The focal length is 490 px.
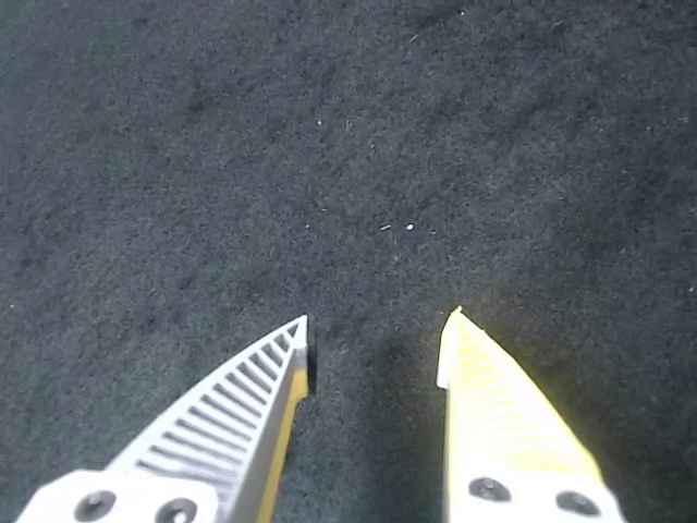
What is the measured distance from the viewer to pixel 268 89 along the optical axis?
0.583ft

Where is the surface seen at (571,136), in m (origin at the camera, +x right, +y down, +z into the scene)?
(0.071, -0.039, 0.156)

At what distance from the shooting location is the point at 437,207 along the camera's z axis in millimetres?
158

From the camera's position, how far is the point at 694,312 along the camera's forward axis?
0.14 metres

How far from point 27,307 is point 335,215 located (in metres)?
0.12

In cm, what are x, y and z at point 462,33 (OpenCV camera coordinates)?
(4.0, -7.9, 17.1)

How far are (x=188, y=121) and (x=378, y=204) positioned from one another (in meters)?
0.08

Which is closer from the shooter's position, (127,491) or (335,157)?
(127,491)

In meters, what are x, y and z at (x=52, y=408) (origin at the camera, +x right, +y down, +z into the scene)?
(-0.102, 0.051, 0.171)

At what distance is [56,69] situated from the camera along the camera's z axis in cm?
19.7

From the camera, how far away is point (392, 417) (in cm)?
14.4

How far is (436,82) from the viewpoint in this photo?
16.8 centimetres

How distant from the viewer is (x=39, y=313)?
0.591 feet

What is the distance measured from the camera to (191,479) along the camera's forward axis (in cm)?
7.6

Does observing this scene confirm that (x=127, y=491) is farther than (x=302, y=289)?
No

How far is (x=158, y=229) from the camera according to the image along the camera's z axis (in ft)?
0.58

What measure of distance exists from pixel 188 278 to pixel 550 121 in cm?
13.0

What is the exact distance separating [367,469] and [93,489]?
0.09 m

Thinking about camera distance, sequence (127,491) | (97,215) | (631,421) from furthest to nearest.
(97,215), (631,421), (127,491)

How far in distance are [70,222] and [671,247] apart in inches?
7.98

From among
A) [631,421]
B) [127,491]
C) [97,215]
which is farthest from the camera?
[97,215]

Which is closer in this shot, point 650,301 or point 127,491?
point 127,491

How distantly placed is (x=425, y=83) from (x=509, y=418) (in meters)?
0.12
